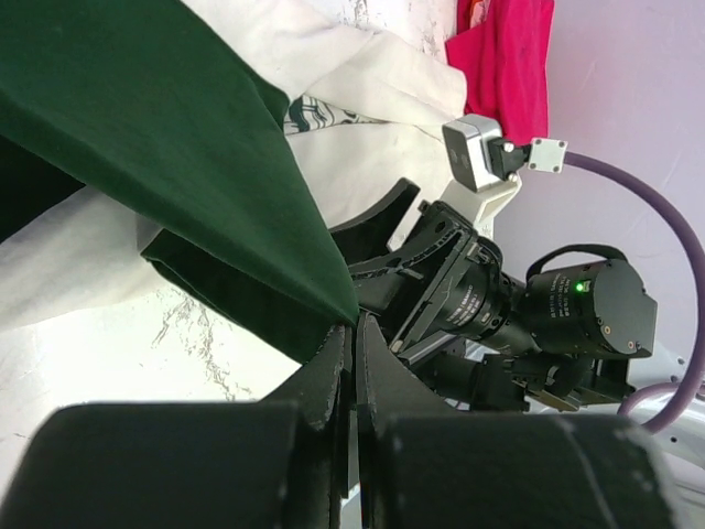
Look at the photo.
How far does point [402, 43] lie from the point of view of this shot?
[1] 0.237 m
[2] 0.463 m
[2]

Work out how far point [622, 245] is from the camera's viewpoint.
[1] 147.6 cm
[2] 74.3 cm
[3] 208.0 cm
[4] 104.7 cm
[2]

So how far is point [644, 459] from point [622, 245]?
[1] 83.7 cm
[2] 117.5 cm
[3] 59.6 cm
[1]

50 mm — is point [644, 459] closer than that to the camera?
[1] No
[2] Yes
[2]

